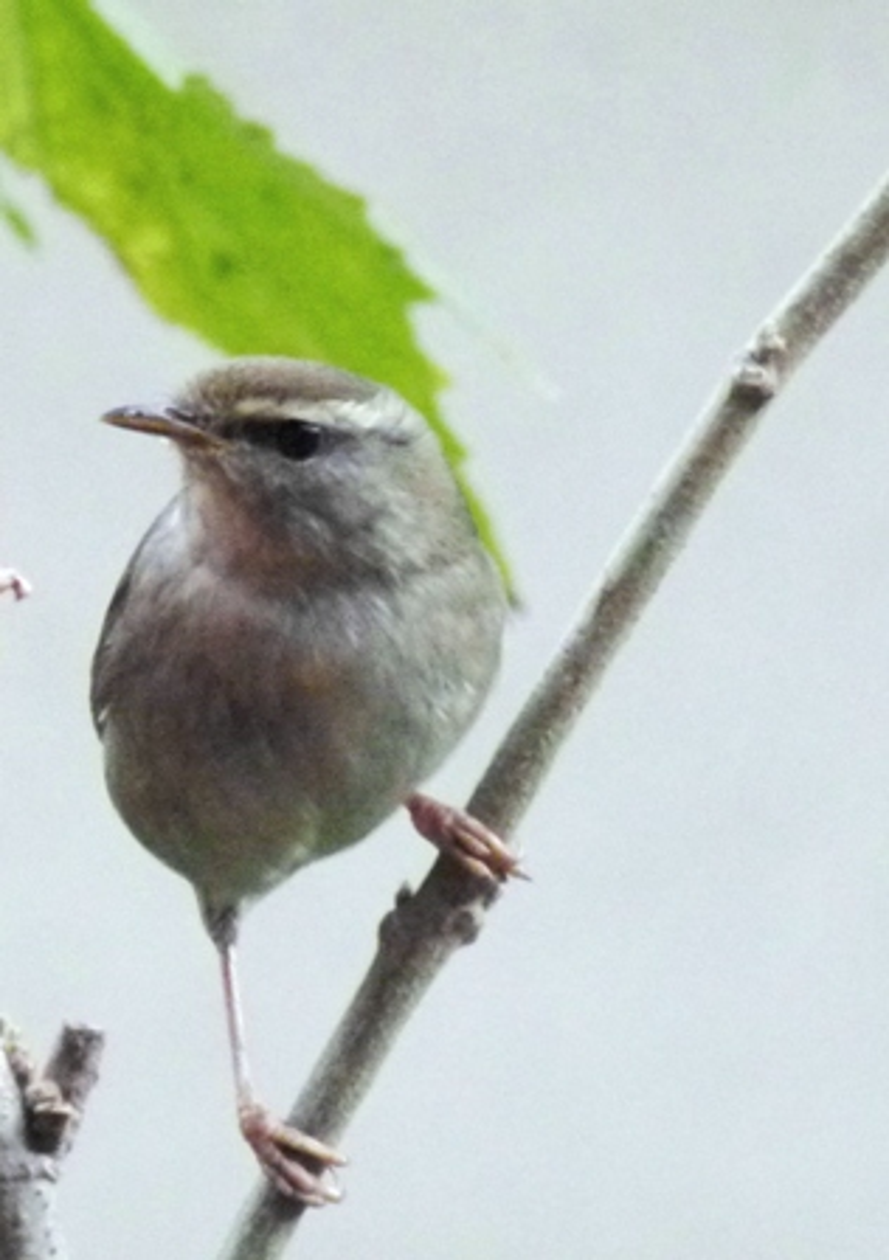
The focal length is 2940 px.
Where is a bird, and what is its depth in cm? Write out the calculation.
Location: (293, 662)
Endpoints: (268, 1177), (310, 367)
Span in the image = sqrt((310 - 268)^2 + (1177 - 367)^2) = 811 px
Actual span ≈ 9.2 cm
Distance from the camera = focal length * actual span / span in the image = 2940 * 9.2 / 811 = 33.4 cm
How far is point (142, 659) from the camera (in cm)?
33.9
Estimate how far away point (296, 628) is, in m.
0.330
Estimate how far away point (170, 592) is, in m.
0.338
